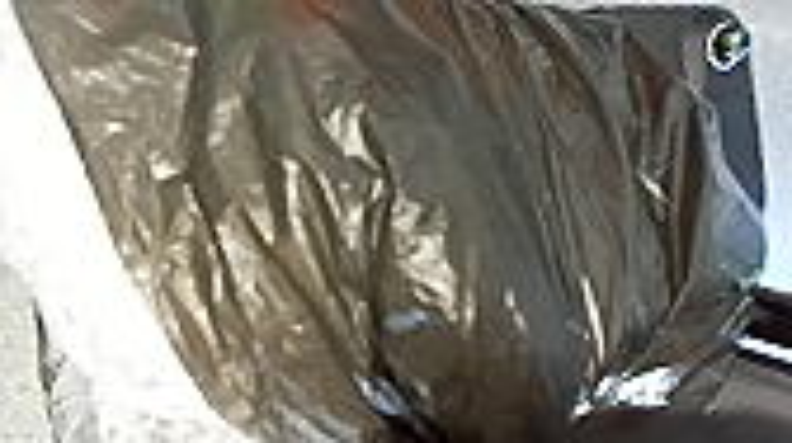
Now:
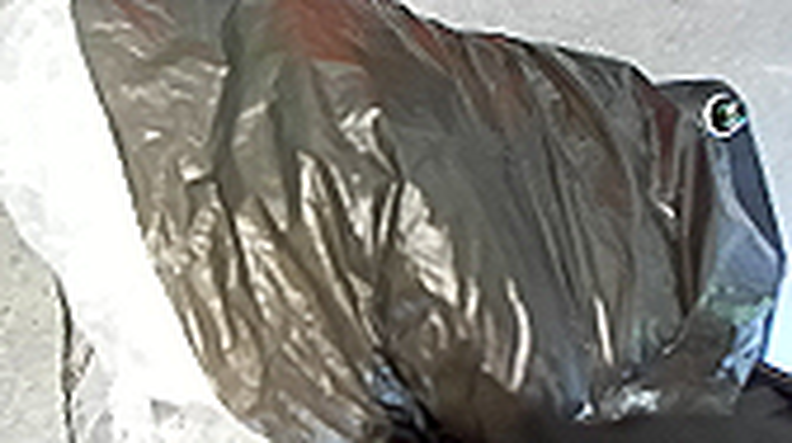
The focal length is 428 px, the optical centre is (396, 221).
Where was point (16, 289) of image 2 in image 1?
out of view
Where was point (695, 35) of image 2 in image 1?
out of view
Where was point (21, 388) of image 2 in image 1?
out of view
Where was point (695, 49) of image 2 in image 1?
out of view
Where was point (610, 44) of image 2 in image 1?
out of view
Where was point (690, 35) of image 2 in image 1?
out of view
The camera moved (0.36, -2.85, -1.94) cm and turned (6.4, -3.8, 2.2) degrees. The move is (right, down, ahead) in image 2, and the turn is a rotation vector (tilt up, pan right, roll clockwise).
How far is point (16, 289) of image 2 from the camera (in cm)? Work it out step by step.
Same point in image 1: out of view, so can't triangulate
Depth ~ 53.2 cm
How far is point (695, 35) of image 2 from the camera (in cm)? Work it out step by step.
Same point in image 1: out of view, so can't triangulate
Depth ~ 91.0 cm
